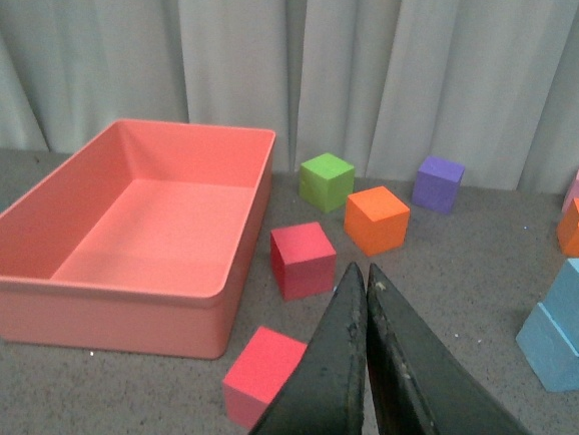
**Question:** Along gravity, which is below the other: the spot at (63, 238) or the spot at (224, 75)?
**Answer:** The spot at (63, 238)

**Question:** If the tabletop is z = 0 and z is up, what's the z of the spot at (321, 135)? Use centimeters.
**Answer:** 7.7 cm

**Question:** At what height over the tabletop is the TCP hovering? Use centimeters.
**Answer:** 27.7 cm

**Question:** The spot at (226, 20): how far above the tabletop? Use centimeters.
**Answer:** 24.4 cm

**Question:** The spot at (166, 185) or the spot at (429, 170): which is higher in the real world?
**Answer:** The spot at (429, 170)

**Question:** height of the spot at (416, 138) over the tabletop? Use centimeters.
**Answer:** 8.6 cm

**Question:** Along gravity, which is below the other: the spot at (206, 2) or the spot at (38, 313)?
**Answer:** The spot at (38, 313)

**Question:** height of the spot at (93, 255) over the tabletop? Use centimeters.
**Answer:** 0.0 cm

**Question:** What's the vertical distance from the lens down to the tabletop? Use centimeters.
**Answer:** 34.7 cm

